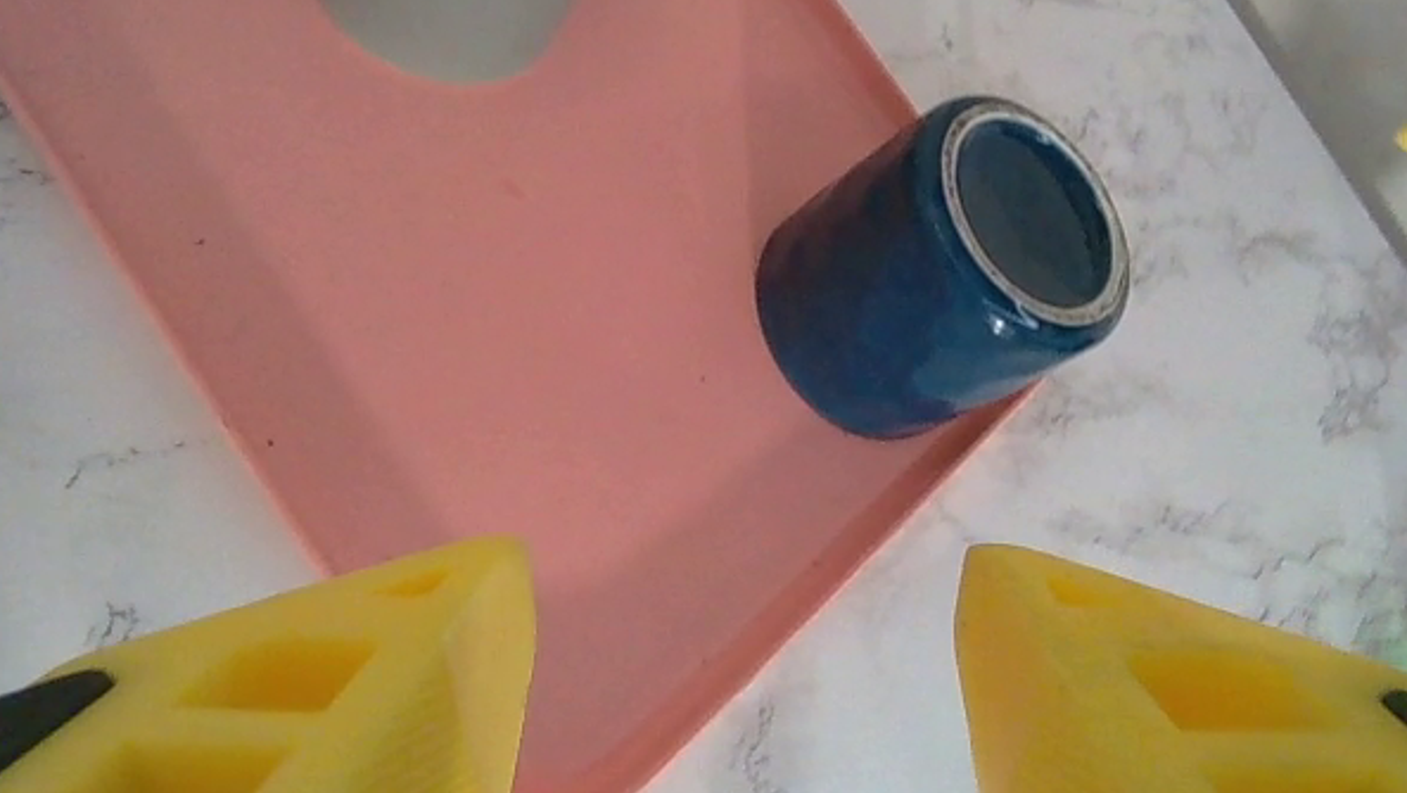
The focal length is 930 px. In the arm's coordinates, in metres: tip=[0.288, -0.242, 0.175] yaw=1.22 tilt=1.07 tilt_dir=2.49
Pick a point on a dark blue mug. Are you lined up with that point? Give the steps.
Dark blue mug: pixel (957, 267)
Where the gripper would land if it went straight down: (430, 690)
Error right in the image ≈ 0.101 m
Error up in the image ≈ 0.102 m
Image right, in the arm's axes = (cos(yaw), sin(yaw)) = (cos(1.22), sin(1.22)) = (0.344, 0.939)
Image up, in the arm's axes = (-sin(yaw), cos(yaw)) = (-0.939, 0.344)
Move = error right · image right + error up · image up = 0.101 · (0.344, 0.939) + 0.102 · (-0.939, 0.344) = (-0.061, 0.130) m
New position = tip + move = (0.288, -0.242) + (-0.061, 0.130) = (0.227, -0.112) m
Length of the move = √((-0.061)² + 0.130²) = 0.144 m
Lined up (within 0.02 m)? 0.144 ≥ 0.02, so no
